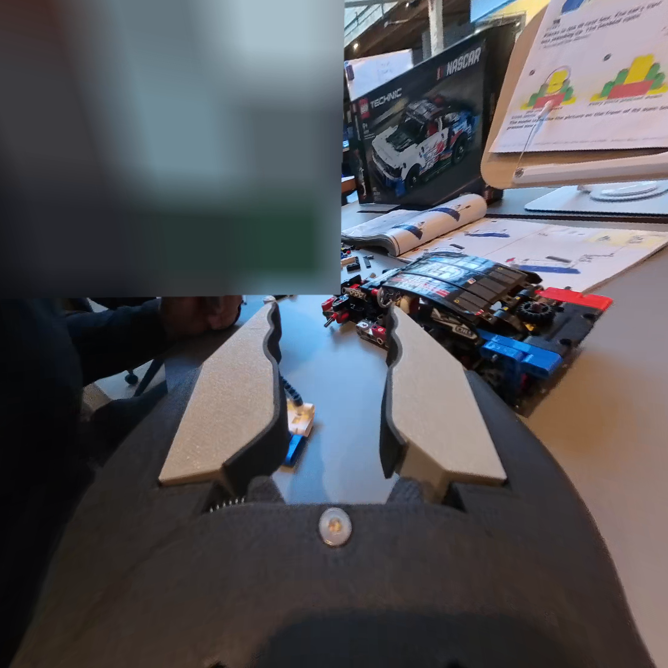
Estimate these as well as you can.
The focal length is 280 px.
The distance from the camera to the spot at (548, 354) comes out to 16.1 cm.
The z-distance from the camera to the spot at (482, 579) is 4.4 cm.
The nearer to the camera, of the printed sheet at (593, 79) and the part-built car at (470, 307), is the part-built car.
From the part-built car at (470, 307) to the printed sheet at (593, 79) it is 41.7 cm.
Seen from the camera, the spot at (71, 629) lies at a depth of 4.1 cm.
In this photo, of the spot at (652, 284) and the spot at (5, 390), the more distant one is the spot at (652, 284).
The vector from the spot at (625, 649) to the spot at (5, 390) has a length of 29.8 cm.
